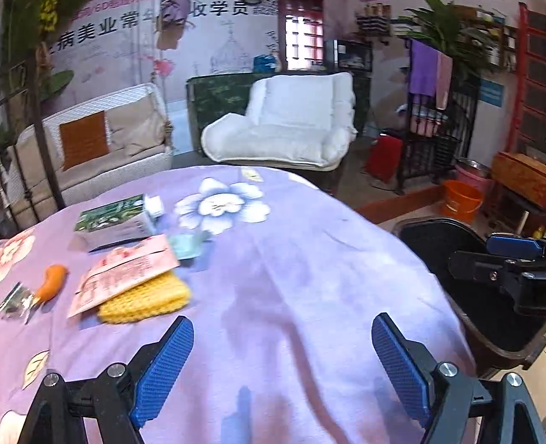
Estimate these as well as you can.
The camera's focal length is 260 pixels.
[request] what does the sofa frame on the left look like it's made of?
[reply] It looks like white woven wicker or rattan.
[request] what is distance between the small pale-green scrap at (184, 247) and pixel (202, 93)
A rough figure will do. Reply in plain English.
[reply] distance from the small pale-green scrap at (184, 247) to pixel (202, 93) is roughly 205 cm
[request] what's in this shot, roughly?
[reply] A gripper with blue-padded fingers is over a cloth-covered table holding a few small items, with seating and a black bin around it in a cluttered room.
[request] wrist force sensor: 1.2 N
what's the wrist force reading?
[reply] 1.2 N
